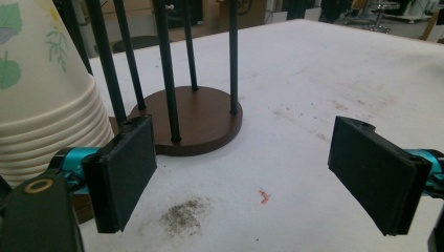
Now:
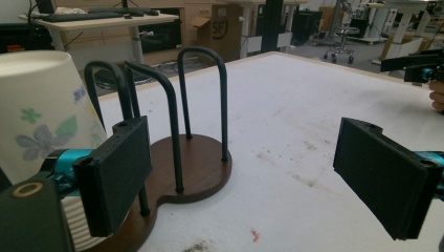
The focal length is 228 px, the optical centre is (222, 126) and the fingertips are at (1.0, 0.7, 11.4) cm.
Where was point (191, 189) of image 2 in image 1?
[190, 140]
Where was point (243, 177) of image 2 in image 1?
[255, 133]
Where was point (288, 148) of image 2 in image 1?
[312, 106]
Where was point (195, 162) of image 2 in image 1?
[199, 113]
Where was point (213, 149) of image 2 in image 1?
[221, 102]
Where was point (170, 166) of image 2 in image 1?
[168, 116]
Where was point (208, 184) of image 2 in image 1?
[212, 136]
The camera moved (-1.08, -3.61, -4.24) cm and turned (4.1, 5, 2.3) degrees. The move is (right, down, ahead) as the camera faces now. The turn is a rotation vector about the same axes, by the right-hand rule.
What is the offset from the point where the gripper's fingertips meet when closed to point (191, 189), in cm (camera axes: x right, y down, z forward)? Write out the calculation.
Match in image 1: (190, 140)
Lens distortion: small
With the camera's turn undone = (190, 140) rotated by (-4.1, -5, -2.3) degrees = (170, 159)
Disparity in y = 159 - 189 = -30 px
Pixels from centre = 159 - 126 = 33 px
Depth = (focal length * move down - pixels from centre * move ahead) / disparity = (228 * (-3.61) - 33 * (-4.24)) / (-30) = (-823.08 - (-139.92)) / (-30) = -683.16 / (-30) = 22.8 cm
Right of the camera = (x - centre x) * depth / focal length = (191 - 222) * 22.8 / 228 = -3.1 cm
Down from the camera = (y - centre y) * depth / focal length = (189 - 126) * 22.8 / 228 = 6.3 cm
From the fingertips = (right, down, depth) - fingertips = (-3.1, 6.3, 22.8) - (1.0, 0.7, 11.4) = (-4.1, 5.6, 11.4) cm
Between the fingers? no
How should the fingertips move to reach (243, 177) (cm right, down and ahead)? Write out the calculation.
Match in image 1: (255, 133)
Lens distortion: small
With the camera's turn undone = (255, 133) rotated by (-4.1, -5, -2.3) degrees = (236, 148)
Disparity in y = 148 - 177 = -29 px
Pixels from centre = 148 - 126 = 22 px
Depth = (focal length * move down - pixels from centre * move ahead) / disparity = (228 * (-3.61) - 22 * (-4.24)) / (-29) = (-823.08 - (-93.28)) / (-29) = -729.8 / (-29) = 25.2 cm
Right of the camera = (x - centre x) * depth / focal length = (243 - 222) * 25.2 / 228 = 2.3 cm
Down from the camera = (y - centre y) * depth / focal length = (177 - 126) * 25.2 / 228 = 5.6 cm
From the fingertips = (right, down, depth) - fingertips = (2.3, 5.6, 25.2) - (1.0, 0.7, 11.4) = (1.3, 4.9, 13.8) cm
Between the fingers? no
